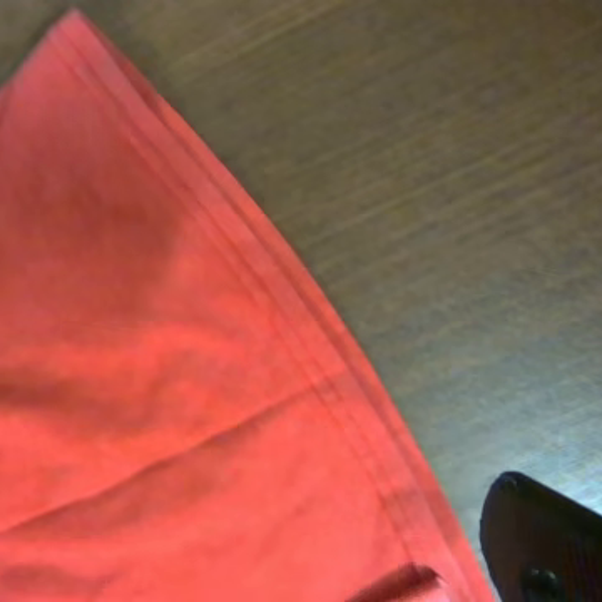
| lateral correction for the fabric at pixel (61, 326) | Left. |
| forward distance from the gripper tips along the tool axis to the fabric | 11cm. |
